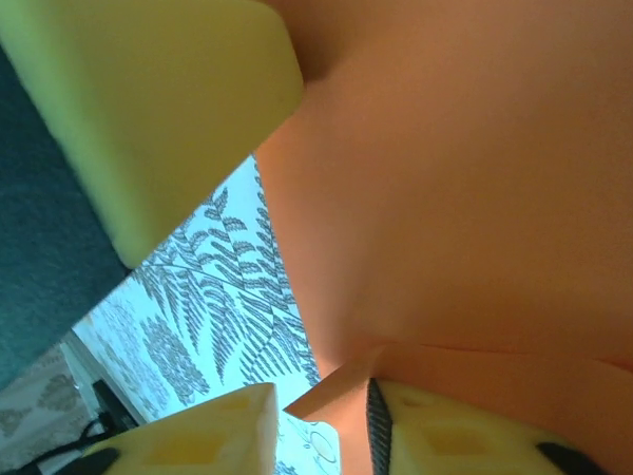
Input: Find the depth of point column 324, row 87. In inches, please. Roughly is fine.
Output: The camera is 3 inches from point column 324, row 87.
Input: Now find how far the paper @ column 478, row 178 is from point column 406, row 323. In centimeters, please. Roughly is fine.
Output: About 3 centimeters apart.
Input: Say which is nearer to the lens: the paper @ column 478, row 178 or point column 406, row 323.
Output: the paper @ column 478, row 178
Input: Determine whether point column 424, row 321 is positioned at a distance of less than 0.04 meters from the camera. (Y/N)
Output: N
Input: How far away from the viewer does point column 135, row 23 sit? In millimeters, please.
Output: Looks like 45 millimeters.
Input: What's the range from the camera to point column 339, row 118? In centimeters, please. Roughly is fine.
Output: About 7 centimeters from the camera.
